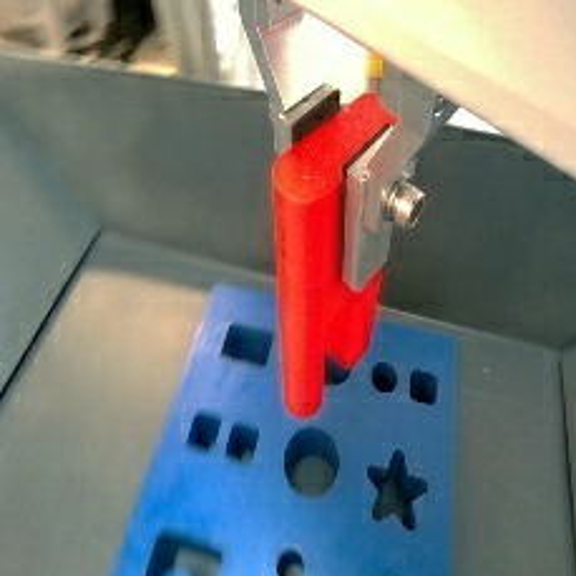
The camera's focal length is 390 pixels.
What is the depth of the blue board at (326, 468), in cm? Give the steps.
Real size ≈ 23.0 cm
Edge pixels: (151, 464), (450, 472)
Apparent size = √((450 - 151)² + (472 - 464)²) = 299 px
Depth = focal length × real size / apparent size = 390 × 23.0 / 299 = 30.0 cm
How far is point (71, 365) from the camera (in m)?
0.40
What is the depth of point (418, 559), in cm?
27.1
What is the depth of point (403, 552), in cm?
27.3
